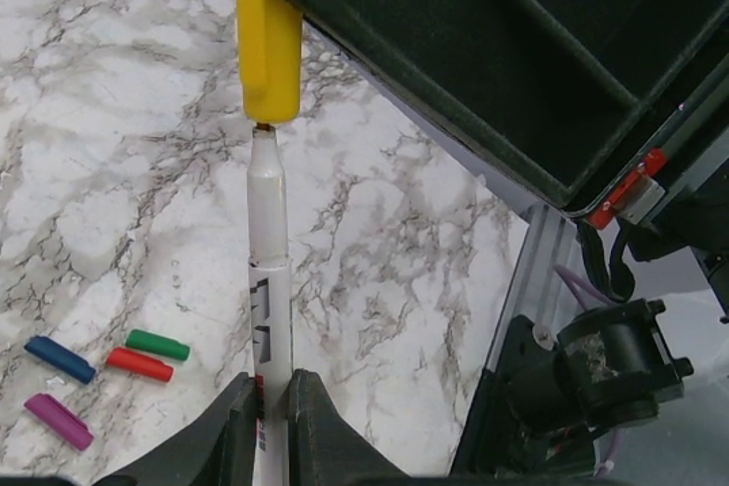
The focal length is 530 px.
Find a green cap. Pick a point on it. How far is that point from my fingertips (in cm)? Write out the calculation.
Where the fingertips would meet: pixel (273, 384), depth ~ 14.9 cm
Green cap: pixel (141, 341), depth ~ 34.6 cm
Forward = object depth - fingertip depth = 34.6 - 14.9 = 19.7 cm
Right of the fingertips ~ -9.5 cm
Down from the fingertips ~ -0.3 cm
Distance = sqrt(forward**2 + right**2 + down**2) = sqrt(19.7**2 + (-9.5)**2 + (-0.3)**2) = 21.9 cm
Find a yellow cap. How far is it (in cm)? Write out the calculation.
Location: (269, 22)
Edge pixels: (239, 54), (300, 54)
Apparent span = 300 - 239 = 61 px
True span ~ 1.1 cm
Depth = focal length * true span / apparent span = 530 * 1.1 / 61 = 9.6 cm
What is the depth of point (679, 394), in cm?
37.5
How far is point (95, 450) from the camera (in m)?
0.313
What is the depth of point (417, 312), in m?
0.493
